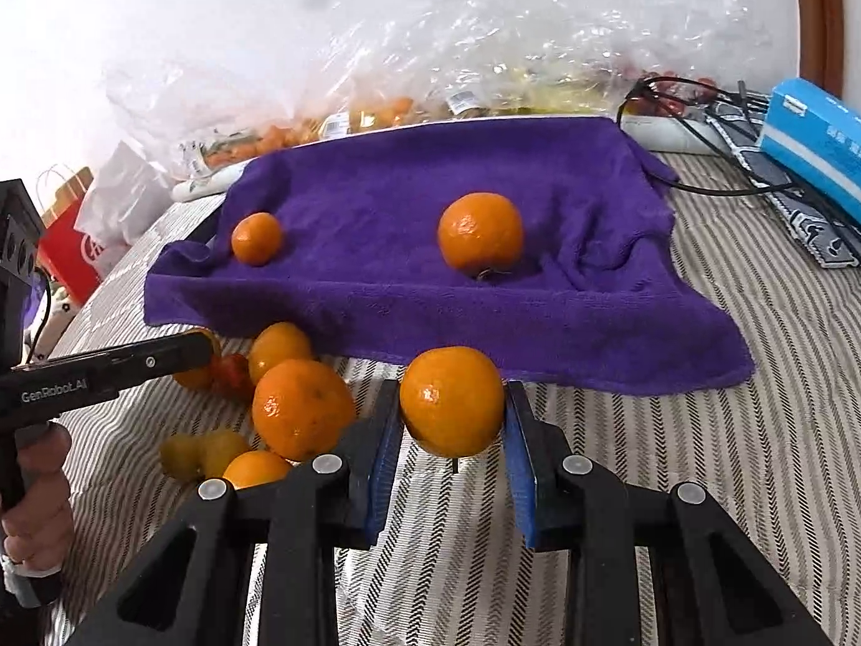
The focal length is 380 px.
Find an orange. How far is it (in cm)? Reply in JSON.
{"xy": [450, 388], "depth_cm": 10.0}
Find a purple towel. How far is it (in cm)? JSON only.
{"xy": [595, 307], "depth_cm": 13.0}
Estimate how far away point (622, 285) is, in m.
0.149
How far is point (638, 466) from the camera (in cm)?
11.7
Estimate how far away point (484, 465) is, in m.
0.132
